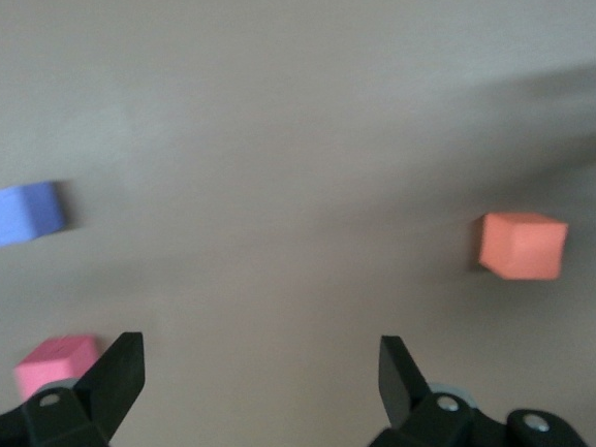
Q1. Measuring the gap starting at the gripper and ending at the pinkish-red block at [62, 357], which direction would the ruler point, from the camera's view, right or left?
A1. Left

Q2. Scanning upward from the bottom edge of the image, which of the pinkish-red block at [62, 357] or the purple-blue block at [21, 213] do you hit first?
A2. The pinkish-red block

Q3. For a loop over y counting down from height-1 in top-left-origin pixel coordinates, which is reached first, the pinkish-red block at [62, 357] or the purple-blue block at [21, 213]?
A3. The pinkish-red block

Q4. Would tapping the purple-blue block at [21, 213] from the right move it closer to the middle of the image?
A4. No

